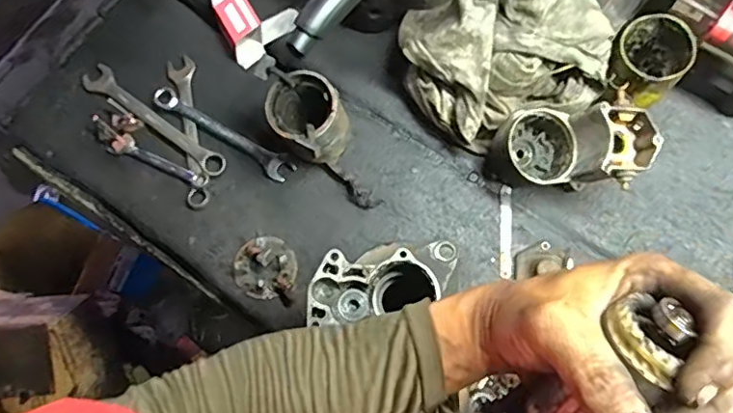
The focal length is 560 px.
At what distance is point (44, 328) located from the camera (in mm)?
1188

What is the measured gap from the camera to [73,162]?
71.2cm

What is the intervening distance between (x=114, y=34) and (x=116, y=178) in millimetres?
194

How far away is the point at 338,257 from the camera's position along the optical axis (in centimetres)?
48.9

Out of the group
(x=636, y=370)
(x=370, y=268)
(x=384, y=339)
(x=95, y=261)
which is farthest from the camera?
(x=95, y=261)

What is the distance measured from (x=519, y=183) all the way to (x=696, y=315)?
426 millimetres

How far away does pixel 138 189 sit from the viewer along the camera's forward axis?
0.709 meters

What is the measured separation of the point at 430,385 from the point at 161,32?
0.615 m

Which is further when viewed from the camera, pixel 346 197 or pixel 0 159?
pixel 0 159

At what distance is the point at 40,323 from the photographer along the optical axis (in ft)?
3.935

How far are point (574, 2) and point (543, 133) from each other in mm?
147

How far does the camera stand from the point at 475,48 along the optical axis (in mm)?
582

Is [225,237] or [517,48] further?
[225,237]

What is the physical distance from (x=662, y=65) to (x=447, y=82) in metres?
0.250

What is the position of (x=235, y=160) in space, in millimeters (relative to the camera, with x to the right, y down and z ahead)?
(-163, -57, 695)

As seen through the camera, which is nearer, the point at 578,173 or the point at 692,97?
the point at 578,173

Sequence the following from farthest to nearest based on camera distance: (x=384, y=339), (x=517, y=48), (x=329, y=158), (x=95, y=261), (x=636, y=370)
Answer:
1. (x=95, y=261)
2. (x=329, y=158)
3. (x=517, y=48)
4. (x=384, y=339)
5. (x=636, y=370)

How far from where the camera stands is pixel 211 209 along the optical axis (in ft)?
2.244

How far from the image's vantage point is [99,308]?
1398 mm

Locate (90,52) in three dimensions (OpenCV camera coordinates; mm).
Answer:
(-364, -203, 738)

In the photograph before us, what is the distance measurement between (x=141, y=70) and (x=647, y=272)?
0.674 metres

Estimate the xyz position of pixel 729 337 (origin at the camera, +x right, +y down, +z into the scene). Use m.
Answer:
(0.149, 0.053, 0.228)

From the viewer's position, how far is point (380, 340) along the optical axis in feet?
1.116
